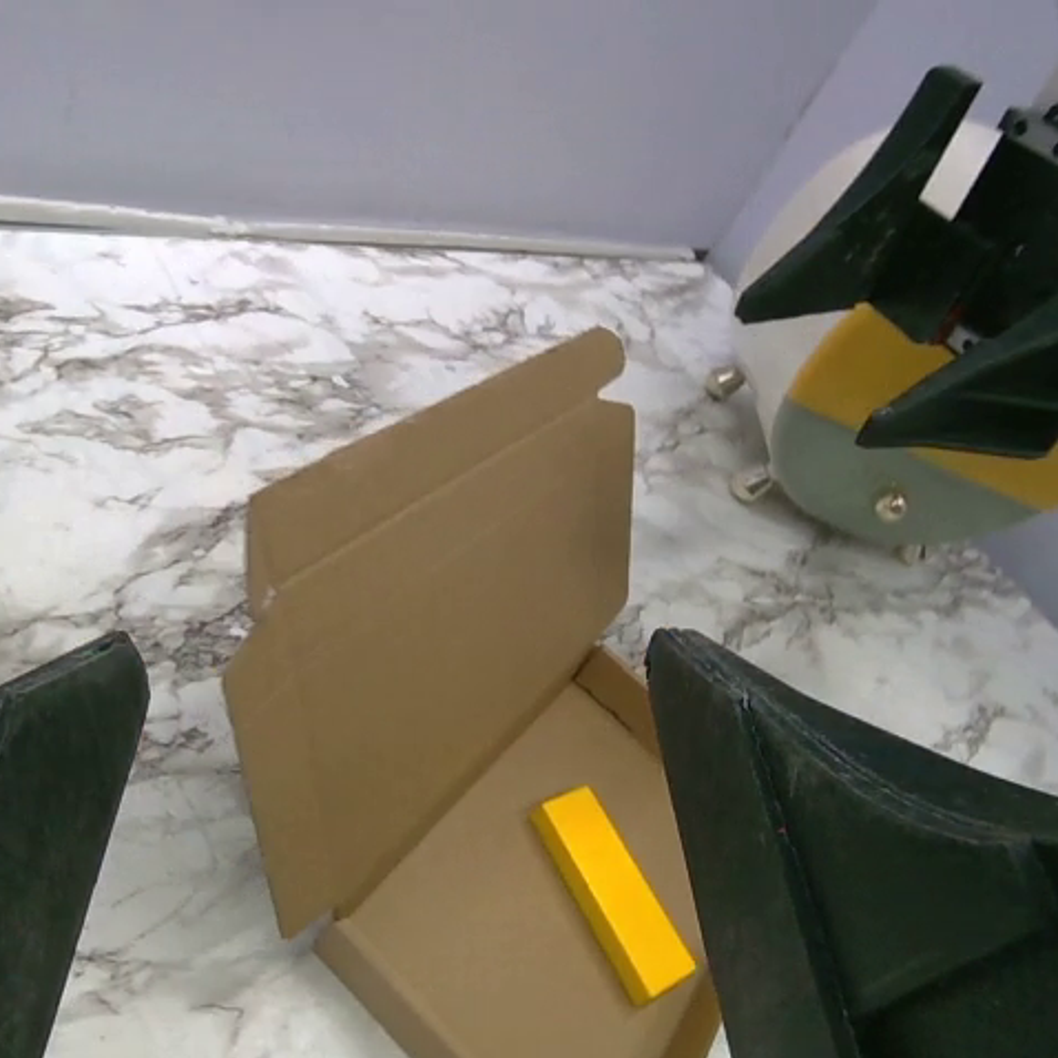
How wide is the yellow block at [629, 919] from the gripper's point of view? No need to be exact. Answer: The yellow block at [629, 919] is roughly 3 cm across.
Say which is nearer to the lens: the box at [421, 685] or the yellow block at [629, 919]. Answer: Between the yellow block at [629, 919] and the box at [421, 685], the nearer to the camera turns out to be the box.
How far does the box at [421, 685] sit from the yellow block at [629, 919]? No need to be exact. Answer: The distance from the yellow block at [629, 919] to the box at [421, 685] is 15 cm.
